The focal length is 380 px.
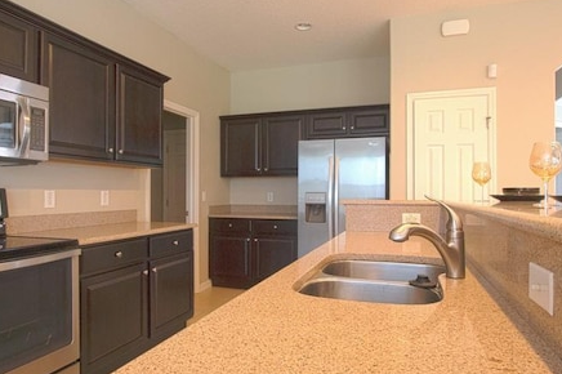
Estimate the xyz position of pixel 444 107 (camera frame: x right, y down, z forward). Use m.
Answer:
(1.47, -0.71, 3.48)

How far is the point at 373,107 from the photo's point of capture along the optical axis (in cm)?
423

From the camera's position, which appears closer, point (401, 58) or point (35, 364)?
point (35, 364)

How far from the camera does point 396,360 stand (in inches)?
23.4

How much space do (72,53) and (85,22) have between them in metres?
0.77

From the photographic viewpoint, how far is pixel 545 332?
0.65 m

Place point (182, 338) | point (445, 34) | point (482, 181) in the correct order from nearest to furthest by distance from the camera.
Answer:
point (182, 338), point (482, 181), point (445, 34)

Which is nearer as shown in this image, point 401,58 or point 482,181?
point 482,181

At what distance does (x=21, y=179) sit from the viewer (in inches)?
88.9

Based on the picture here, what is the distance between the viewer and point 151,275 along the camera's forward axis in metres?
2.49

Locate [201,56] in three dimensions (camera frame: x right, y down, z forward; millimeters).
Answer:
(-921, -1515, 4499)

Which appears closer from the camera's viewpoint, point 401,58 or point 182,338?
point 182,338

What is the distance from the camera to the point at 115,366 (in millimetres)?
2163

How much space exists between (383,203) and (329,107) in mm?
2630

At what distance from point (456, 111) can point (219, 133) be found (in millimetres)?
2735

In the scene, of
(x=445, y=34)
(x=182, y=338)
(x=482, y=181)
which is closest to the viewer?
(x=182, y=338)

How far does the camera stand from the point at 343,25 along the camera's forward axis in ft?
12.4

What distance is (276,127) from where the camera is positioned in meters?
4.63

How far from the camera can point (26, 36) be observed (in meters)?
1.98

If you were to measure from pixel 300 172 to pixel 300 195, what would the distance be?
254 millimetres

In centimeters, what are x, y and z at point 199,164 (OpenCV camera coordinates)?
(-93, -25, 438)

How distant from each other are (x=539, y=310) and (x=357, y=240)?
1.24 m

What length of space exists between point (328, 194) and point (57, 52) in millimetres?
2687
